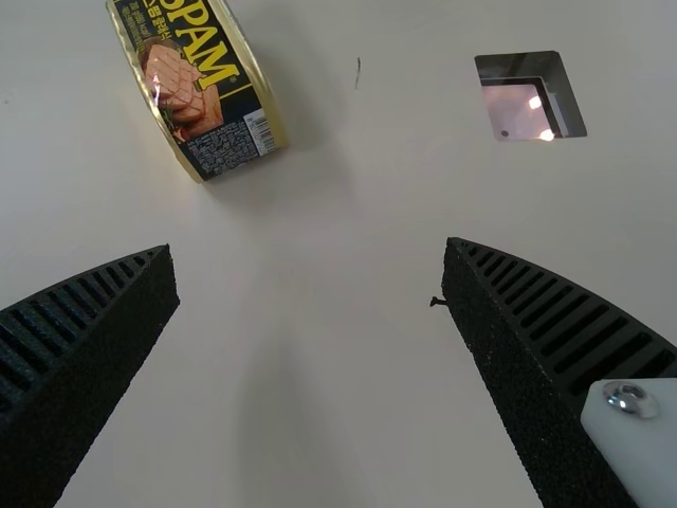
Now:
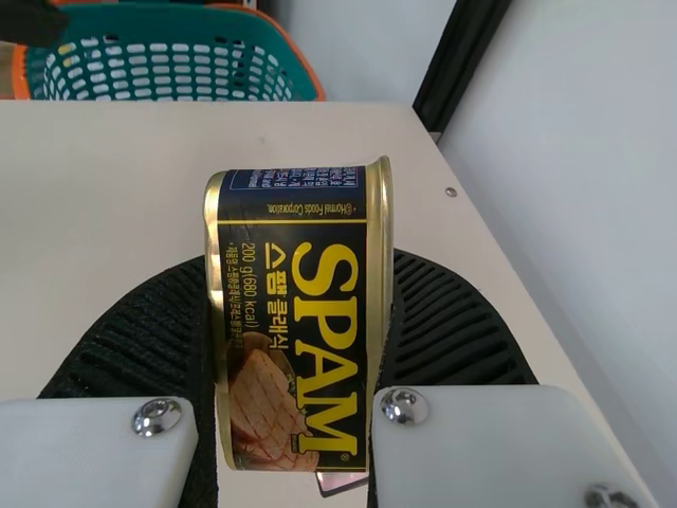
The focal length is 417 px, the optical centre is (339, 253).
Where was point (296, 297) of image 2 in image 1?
moved
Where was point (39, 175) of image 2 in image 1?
out of view
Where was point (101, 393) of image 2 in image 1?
on the gripper
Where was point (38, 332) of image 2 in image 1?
out of view
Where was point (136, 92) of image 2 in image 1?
out of view
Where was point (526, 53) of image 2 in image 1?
out of view
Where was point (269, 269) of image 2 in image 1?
moved
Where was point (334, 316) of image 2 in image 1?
moved
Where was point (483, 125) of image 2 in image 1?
out of view
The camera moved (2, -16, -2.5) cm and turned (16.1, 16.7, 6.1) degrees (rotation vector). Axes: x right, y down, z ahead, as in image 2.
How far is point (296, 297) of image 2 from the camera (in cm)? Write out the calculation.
In image 1: it moved, so can't triangulate
Estimated depth ~ 9.7 cm
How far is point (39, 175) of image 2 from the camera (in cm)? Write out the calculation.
In image 1: out of view, so can't triangulate
Estimated depth ~ 38.0 cm
